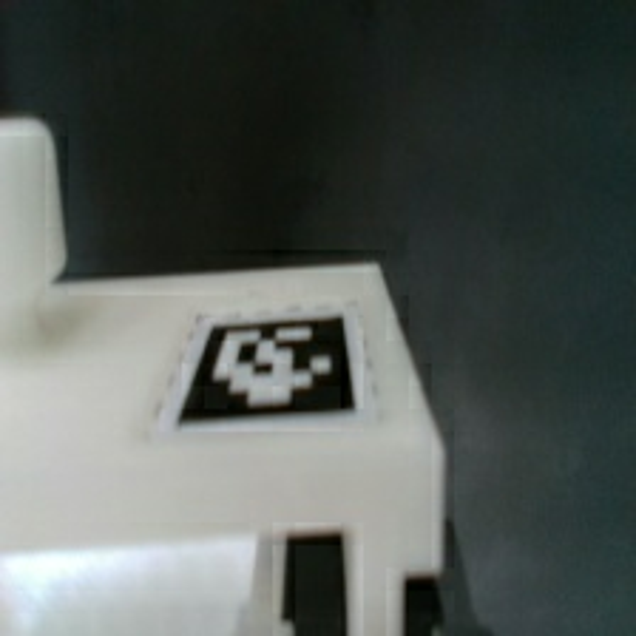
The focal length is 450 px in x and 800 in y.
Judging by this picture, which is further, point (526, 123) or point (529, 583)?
point (529, 583)

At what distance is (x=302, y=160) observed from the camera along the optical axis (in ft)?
0.42

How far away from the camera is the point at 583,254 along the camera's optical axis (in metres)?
0.14

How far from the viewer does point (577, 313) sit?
141mm

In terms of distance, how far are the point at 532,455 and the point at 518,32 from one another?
76mm

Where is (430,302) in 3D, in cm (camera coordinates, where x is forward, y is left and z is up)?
(13.8, -3.3, 0.2)

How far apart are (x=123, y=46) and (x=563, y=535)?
0.537 ft

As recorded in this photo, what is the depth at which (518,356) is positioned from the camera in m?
0.14

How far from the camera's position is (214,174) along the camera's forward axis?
128 mm

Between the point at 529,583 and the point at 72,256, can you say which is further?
the point at 529,583

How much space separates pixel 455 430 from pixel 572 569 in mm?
54

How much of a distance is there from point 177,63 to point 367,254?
0.201 ft

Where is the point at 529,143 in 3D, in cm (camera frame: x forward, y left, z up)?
(13.1, -6.0, 2.8)

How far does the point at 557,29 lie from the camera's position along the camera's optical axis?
125 millimetres

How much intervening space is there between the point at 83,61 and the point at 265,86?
0.159 feet

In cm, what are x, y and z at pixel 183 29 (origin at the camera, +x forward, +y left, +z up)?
(12.1, 3.7, 4.3)

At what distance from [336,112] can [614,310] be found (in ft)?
0.31

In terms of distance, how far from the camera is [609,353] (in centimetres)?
14.4

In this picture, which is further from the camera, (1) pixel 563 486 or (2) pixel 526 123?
(1) pixel 563 486

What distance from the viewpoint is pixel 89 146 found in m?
0.12

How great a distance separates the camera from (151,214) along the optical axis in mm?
129
